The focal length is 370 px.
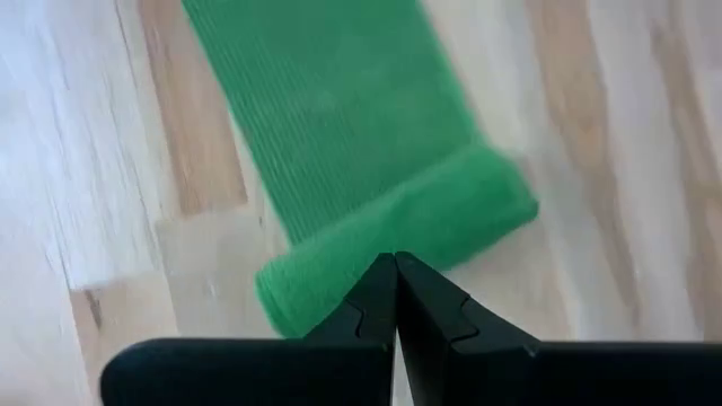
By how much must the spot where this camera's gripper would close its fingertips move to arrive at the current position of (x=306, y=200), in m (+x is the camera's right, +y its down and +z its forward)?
(-0.036, -0.022, 0.056)

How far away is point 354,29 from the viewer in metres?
0.168

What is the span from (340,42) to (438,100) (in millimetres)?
53

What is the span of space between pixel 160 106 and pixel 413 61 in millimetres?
117

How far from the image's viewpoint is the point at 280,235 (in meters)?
0.165

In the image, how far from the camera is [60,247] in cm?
16.2

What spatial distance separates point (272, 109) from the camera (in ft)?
0.544

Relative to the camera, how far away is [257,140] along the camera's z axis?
0.165m

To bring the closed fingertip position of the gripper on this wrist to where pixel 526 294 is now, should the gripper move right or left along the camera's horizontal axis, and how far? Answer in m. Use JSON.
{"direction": "right", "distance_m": 0.065}

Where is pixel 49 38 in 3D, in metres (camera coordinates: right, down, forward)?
(-0.142, -0.076, 0.164)

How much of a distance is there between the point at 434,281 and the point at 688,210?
0.538 feet

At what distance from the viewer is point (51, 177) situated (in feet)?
0.533

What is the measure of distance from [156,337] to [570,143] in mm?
213

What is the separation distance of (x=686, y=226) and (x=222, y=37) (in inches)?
9.20

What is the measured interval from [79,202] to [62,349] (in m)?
0.066

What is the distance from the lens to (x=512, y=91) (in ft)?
0.557

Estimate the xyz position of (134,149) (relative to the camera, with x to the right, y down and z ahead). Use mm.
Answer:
(-104, -26, 164)

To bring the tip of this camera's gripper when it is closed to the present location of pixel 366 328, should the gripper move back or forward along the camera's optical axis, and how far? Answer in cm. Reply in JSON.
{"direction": "back", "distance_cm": 4.8}

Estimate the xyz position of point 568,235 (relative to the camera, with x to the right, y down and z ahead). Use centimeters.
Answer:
(9.5, 1.3, 16.9)

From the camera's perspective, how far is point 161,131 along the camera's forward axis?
6.47 inches

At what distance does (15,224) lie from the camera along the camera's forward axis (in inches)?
6.35

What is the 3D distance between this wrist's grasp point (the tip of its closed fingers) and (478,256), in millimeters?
72
